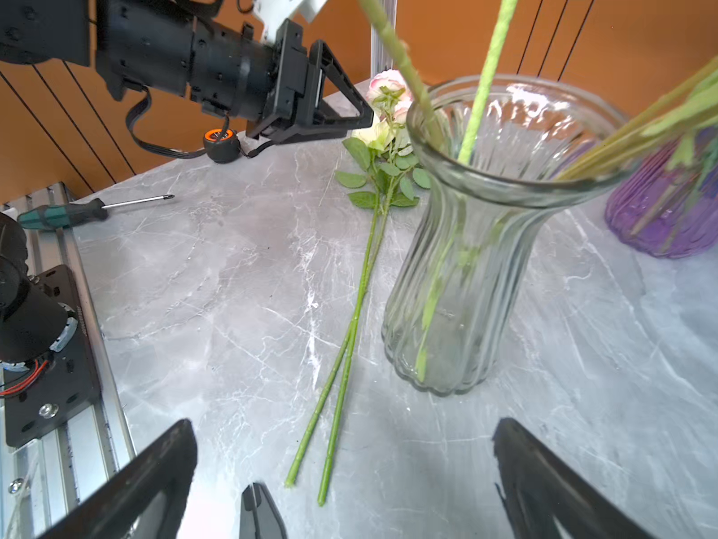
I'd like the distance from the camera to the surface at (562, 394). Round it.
28cm
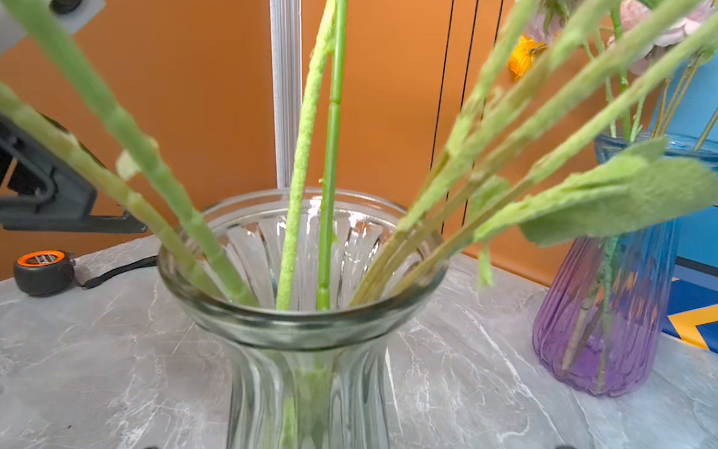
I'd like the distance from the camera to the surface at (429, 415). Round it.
34cm
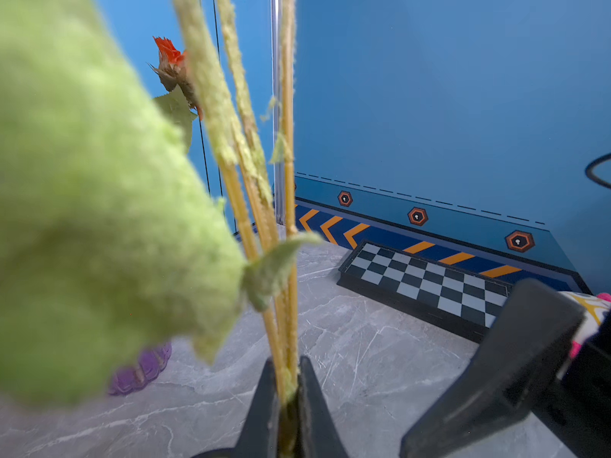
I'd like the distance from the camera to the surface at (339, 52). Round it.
62cm
